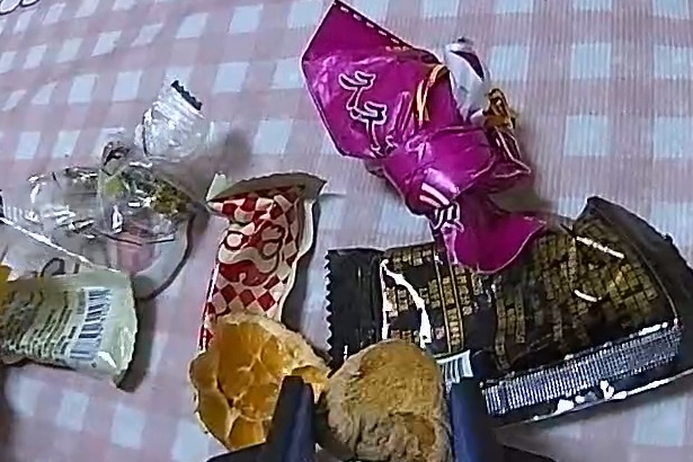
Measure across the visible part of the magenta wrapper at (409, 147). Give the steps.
Actual size ≈ 2.7 cm
Edge pixels: (382, 176), (458, 96)
Apparent size = √((458 − 382)² + (176 − 96)²) = 110 px
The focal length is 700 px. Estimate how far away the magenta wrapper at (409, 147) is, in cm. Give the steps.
Distance = focal length × actual size / apparent size = 700 × 2.7 / 110 = 17.2 cm
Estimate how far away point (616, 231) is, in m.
0.15
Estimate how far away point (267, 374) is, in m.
0.17
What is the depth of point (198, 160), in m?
0.22
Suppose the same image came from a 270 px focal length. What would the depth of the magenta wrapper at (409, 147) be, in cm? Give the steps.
Distance = focal length × actual size / apparent size = 270 × 2.7 / 110 = 6.6 cm
